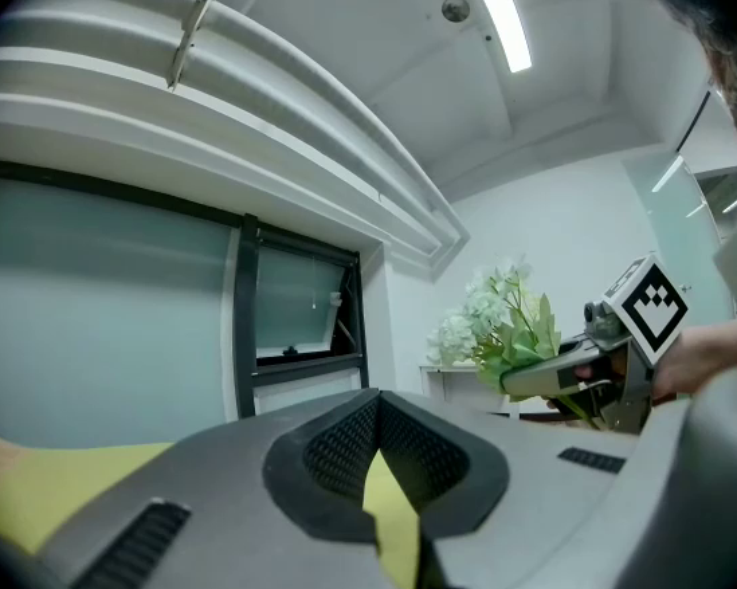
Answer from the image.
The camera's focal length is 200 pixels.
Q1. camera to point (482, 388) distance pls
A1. Looks like 1732 mm.

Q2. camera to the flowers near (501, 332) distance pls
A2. Looks like 183 mm.

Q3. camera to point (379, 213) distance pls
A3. Looks like 1478 mm.

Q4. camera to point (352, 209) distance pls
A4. Looks like 1380 mm.

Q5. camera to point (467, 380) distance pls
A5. Looks like 1837 mm.

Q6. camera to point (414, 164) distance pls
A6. Looks like 1006 mm.

